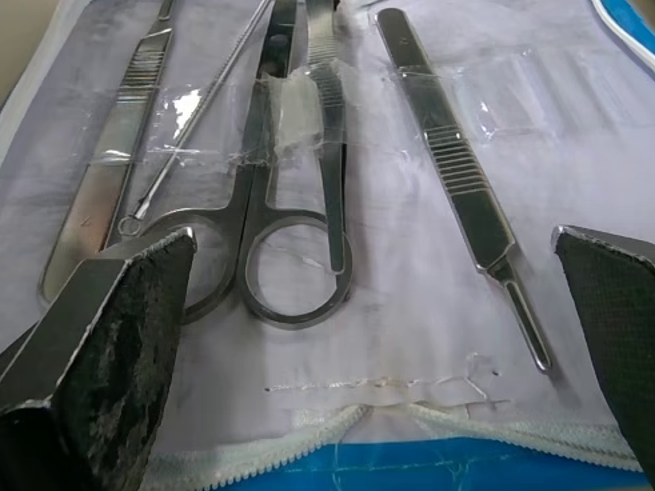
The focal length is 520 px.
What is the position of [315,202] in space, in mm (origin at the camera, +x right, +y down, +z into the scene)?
(-2, -9, 104)

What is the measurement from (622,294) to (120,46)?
5.24 inches

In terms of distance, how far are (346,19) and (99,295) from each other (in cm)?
11.0

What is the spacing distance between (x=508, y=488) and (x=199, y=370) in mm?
49

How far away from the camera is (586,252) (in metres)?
0.088

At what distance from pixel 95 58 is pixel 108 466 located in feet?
0.364

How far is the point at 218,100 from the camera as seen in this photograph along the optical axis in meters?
0.124

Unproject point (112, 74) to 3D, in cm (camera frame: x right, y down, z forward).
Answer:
(-5.5, -4.4, 13.2)

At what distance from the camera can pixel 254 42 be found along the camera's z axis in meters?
0.139

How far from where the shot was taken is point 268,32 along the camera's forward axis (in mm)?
140

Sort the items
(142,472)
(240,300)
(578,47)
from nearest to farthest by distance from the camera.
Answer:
1. (142,472)
2. (240,300)
3. (578,47)

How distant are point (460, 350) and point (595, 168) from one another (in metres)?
0.051

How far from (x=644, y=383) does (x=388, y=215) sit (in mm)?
50

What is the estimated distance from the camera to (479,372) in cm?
8.3

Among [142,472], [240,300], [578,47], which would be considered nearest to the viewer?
[142,472]

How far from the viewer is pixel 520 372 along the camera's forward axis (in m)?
0.083

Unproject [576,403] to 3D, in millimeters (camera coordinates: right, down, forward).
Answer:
(37, 24, 80)

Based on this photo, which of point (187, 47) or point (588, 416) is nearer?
point (588, 416)

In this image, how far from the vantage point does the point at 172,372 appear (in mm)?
79

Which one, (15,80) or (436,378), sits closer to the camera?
(436,378)

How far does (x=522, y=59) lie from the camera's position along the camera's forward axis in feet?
0.425

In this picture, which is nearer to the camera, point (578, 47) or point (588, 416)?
point (588, 416)

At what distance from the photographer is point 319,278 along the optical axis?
94mm
